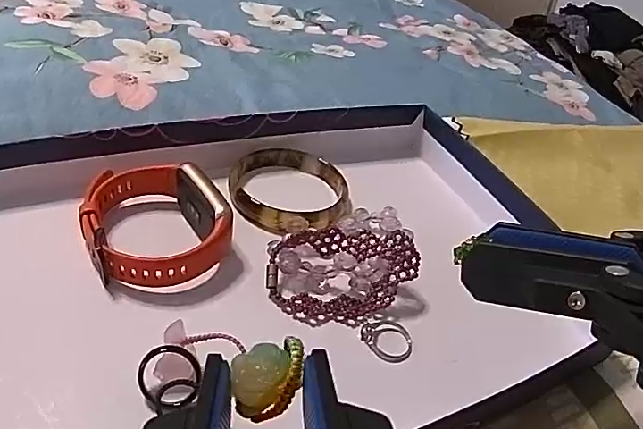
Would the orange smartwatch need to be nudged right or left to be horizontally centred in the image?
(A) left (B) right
(B) right
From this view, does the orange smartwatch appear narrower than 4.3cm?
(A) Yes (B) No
(B) No
